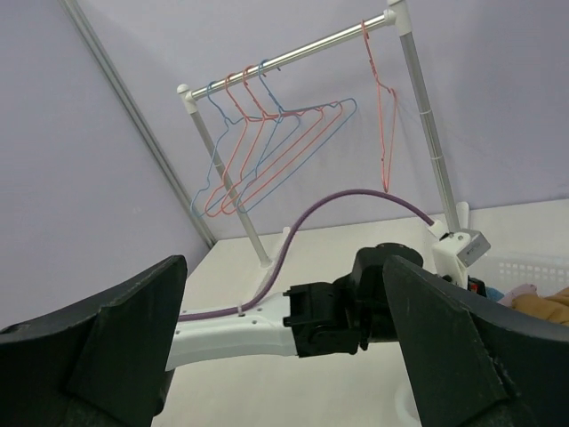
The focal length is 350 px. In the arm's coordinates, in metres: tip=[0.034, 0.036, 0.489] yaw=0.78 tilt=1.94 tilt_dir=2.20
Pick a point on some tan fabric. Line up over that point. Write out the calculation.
Tan fabric: at (552, 309)
Spot straight below the gripper: below the picture
Error right in the picture: about 0.214 m
Error up in the picture: about 0.188 m
Picture right, in the arm's axes = (cos(yaw), sin(yaw)) = (cos(0.78), sin(0.78)) = (0.711, 0.703)
Picture up, in the arm's axes = (-sin(yaw), cos(yaw)) = (-0.703, 0.711)
Move = error right * picture right + error up * picture up = 0.214 * (0.711, 0.703) + 0.188 * (-0.703, 0.711) = (0.020, 0.284) m
Goal = tip + move = (0.034, 0.036) + (0.020, 0.284) = (0.054, 0.320) m
Length of the move = sqrt(0.020^2 + 0.284^2) = 0.285 m
Lined up before moving (within 0.02 m)? 0.285 >= 0.02, so no
